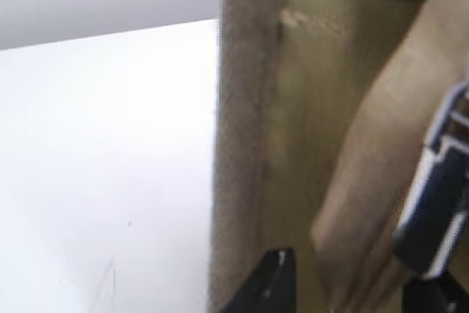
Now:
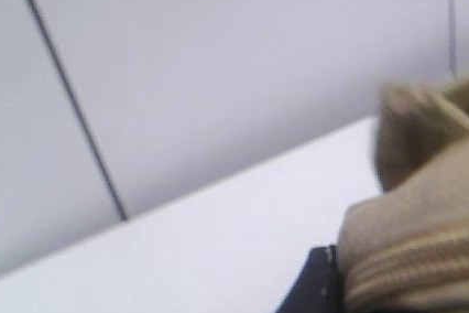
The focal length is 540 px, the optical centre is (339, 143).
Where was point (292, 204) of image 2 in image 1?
[136, 77]
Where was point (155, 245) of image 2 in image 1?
out of view
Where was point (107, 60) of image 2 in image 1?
out of view
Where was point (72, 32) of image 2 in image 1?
out of view
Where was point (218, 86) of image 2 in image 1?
out of view
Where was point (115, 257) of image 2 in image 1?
out of view
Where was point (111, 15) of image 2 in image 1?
out of view
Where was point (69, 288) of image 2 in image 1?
out of view
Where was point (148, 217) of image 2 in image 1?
out of view
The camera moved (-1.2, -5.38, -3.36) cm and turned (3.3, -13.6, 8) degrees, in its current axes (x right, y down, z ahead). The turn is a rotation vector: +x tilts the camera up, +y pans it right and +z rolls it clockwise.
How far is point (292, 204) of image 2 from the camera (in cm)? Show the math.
In image 1: (136, 77)
Lens distortion: small
Corrected for the turn = (136, 77) rotated by (-3.3, 13.6, -8) degrees = (268, 130)
Disparity in y = 130 − 204 = -74 px
Pixels from centre = 130 − 143 = -13 px
Depth = (focal length × move down − pixels from centre × move ahead) / disparity = (540 × (-5.38) − (-13) × (-3.36)) / (-74) = (-2905.2 − 43.68) / (-74) = -2948.88 / (-74) = 39.8 cm
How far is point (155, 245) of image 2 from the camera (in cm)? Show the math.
In image 1: out of view, so can't triangulate
Depth ≈ 37.2 cm
